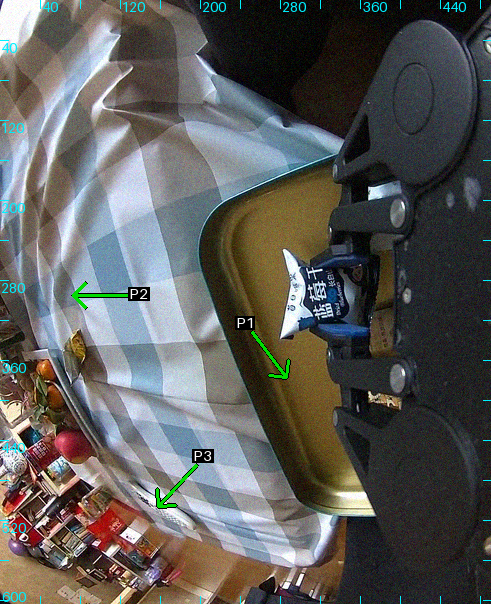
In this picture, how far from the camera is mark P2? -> 337mm
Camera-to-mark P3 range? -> 430mm
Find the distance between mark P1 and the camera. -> 218mm
